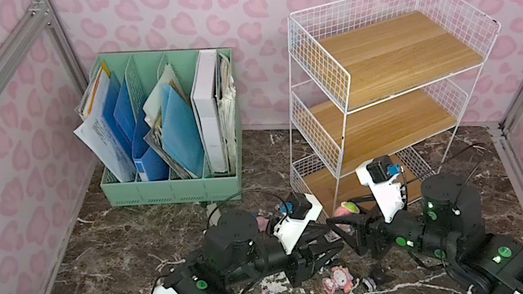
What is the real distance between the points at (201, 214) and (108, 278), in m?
0.25
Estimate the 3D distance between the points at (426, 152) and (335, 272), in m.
0.47
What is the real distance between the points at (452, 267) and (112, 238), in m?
0.78
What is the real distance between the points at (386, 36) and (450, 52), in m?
0.12
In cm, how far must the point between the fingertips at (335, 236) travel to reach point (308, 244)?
8.2
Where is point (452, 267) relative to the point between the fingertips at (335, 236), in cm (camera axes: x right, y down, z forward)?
13.1, 1.2, -16.5
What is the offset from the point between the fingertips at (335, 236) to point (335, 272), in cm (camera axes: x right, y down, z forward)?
2.3, 11.3, 20.1
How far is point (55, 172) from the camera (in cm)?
104.8
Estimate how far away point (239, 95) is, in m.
1.19
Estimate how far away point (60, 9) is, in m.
0.99
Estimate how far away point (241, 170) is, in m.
1.14
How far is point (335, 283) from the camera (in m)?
0.90
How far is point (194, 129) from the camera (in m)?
0.99
